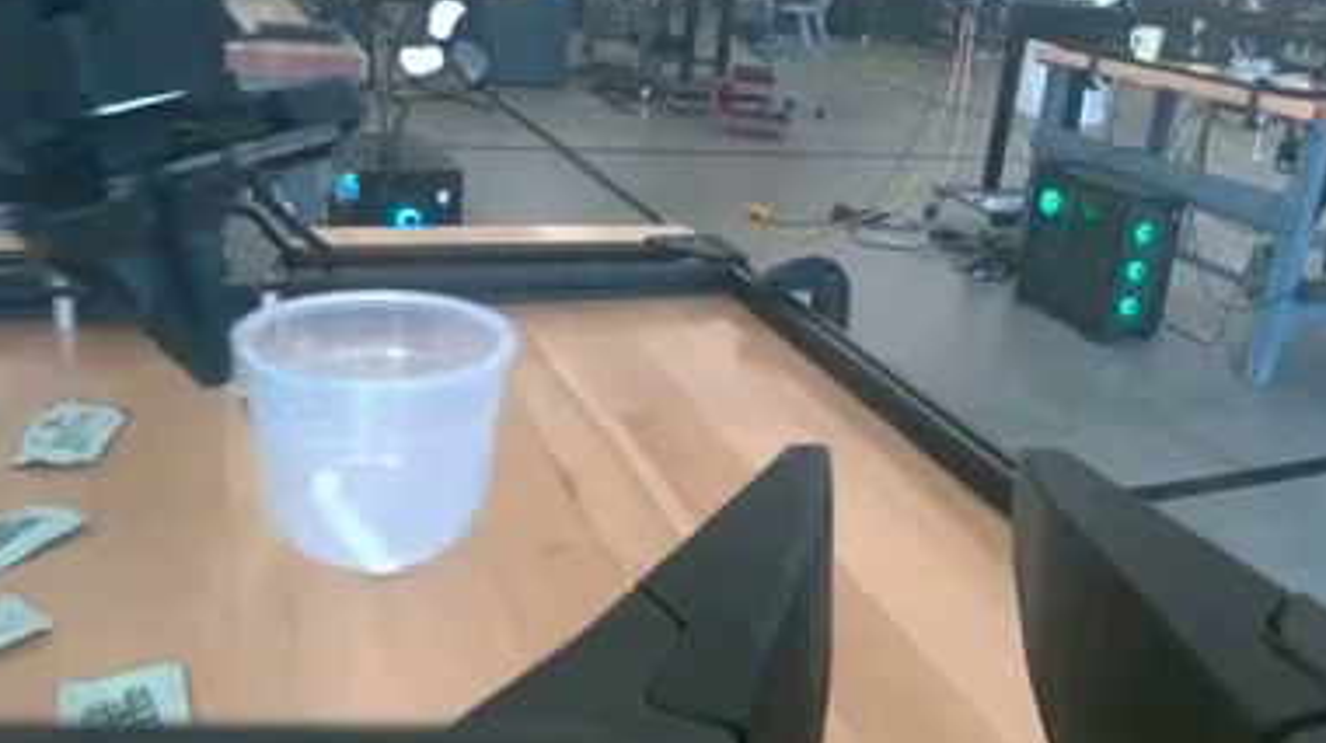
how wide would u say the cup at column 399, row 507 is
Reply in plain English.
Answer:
In reality, the cup at column 399, row 507 is 8.6 cm wide.
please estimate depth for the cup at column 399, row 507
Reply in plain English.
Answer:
The depth of the cup at column 399, row 507 is 42.3 cm.
